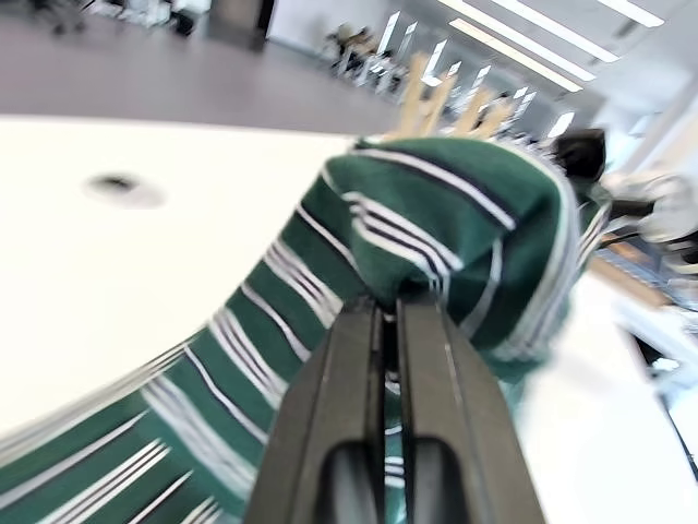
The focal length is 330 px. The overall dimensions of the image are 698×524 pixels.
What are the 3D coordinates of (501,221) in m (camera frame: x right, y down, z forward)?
(0.039, -0.017, 0.092)

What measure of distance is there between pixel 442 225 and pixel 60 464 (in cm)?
22.3

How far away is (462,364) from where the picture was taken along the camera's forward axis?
0.064 meters

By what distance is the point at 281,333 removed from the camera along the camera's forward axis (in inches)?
5.17

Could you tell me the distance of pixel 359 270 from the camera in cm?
10.1

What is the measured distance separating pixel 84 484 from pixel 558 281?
0.776ft

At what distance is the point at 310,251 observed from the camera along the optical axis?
0.393ft

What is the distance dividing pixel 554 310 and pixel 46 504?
239mm

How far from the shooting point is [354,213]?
10.0 cm

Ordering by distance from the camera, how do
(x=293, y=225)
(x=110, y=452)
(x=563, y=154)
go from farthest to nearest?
(x=563, y=154) > (x=110, y=452) > (x=293, y=225)

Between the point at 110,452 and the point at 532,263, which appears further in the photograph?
the point at 110,452

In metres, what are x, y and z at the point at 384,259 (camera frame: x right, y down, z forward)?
(0.007, -0.006, 0.093)

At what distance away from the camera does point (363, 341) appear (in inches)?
2.82

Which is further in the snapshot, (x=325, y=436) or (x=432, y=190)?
(x=432, y=190)

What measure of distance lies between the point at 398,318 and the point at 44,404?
22.9 cm

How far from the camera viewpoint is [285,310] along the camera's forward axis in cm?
13.0

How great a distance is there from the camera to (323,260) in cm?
11.6

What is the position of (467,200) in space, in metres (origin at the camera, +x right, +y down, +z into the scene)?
(0.030, -0.022, 0.091)

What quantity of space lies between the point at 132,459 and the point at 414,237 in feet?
0.655

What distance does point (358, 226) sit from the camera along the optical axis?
98 mm

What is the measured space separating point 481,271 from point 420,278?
0.066 ft

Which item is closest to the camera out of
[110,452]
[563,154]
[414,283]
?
[414,283]

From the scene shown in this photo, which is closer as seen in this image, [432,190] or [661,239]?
[432,190]
